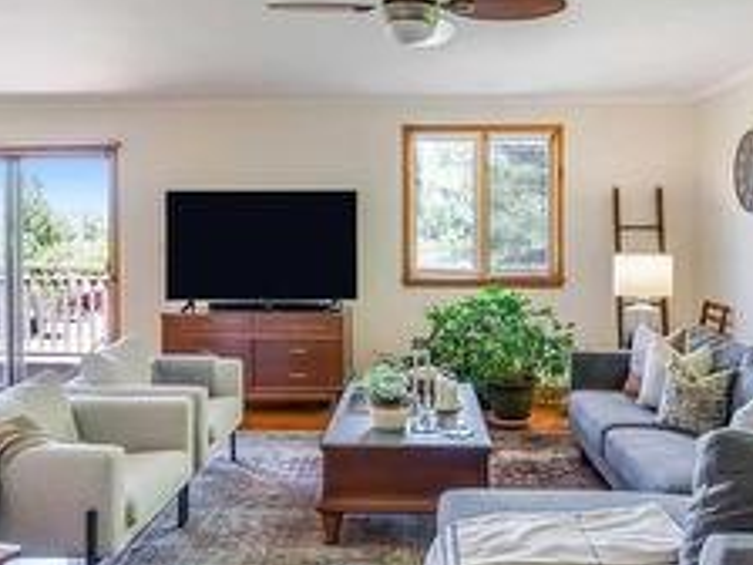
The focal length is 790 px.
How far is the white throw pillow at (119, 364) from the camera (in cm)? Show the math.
Opposite edges: (81, 361), (152, 361)
True span ≈ 35.0 cm
Span in pixels = 152 - 81 = 71 px
Depth = focal length · true span / span in pixels = 790 · 35.0 / 71 = 389.4 cm
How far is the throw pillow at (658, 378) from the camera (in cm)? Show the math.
Opposite edges: (664, 337), (642, 405)
True span ≈ 37.5 cm
Span in pixels = √((664 - 642)² + (405 - 337)²) = 71 px
Depth = focal length · true span / span in pixels = 790 · 37.5 / 71 = 417.3 cm
